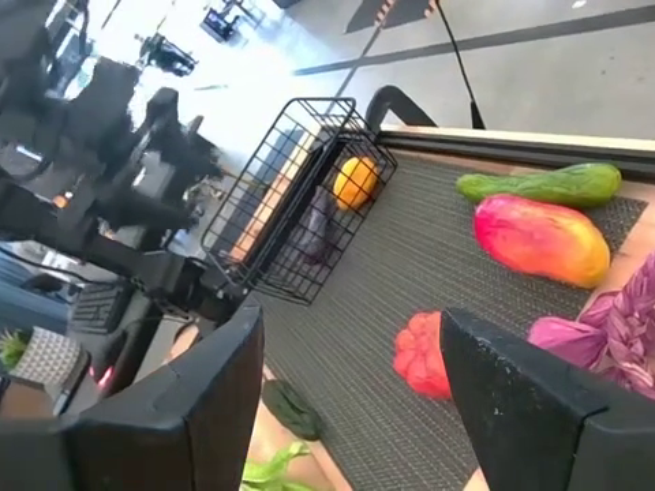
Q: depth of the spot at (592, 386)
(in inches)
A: Depth: 2.6 inches.
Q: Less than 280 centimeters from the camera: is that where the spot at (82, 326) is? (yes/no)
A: Yes
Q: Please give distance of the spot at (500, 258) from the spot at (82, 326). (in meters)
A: It comes to 1.149 meters.
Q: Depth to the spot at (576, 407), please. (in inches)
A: I'd estimate 2.4 inches.
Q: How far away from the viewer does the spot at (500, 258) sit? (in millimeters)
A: Close to 393 millimeters.
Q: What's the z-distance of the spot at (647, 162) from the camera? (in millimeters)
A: Its depth is about 371 millimeters.
